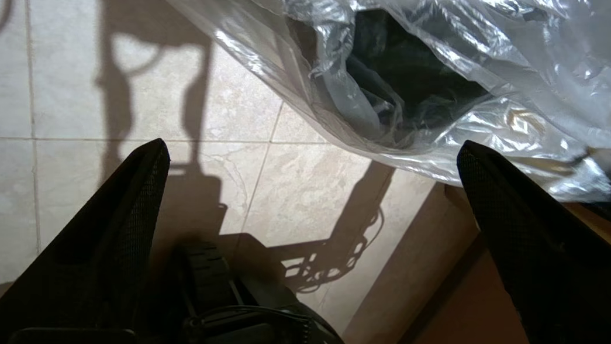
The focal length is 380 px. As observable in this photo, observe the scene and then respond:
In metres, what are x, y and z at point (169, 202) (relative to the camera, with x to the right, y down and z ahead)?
(-0.206, 0.047, 0.558)

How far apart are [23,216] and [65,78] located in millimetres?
197

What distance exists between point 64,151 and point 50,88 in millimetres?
80

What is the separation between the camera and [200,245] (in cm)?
58.8

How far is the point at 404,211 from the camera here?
3.019ft

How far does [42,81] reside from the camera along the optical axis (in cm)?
38.4

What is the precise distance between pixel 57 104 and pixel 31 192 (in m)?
0.125

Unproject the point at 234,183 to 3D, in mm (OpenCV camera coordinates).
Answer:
(-116, 19, 600)

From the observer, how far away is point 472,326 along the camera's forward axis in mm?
1166

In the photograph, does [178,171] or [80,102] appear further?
[178,171]

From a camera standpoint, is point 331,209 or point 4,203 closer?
point 4,203

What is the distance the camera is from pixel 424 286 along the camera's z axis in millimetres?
1234

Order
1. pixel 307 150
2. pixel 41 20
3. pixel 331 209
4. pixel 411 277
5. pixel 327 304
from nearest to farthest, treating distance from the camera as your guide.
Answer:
pixel 41 20, pixel 307 150, pixel 331 209, pixel 327 304, pixel 411 277

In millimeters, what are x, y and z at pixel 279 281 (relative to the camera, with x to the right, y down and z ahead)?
(-60, 235, 817)

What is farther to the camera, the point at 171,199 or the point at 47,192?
the point at 171,199

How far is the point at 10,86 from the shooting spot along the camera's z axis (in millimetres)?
372

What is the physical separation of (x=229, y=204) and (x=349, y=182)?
0.249 metres

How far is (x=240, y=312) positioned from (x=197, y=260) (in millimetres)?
102

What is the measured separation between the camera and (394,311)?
122.7 centimetres

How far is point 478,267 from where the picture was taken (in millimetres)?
1187

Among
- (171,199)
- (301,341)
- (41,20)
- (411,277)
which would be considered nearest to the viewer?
(41,20)

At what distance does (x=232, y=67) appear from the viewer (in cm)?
48.7

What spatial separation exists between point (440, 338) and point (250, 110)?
1.099 m
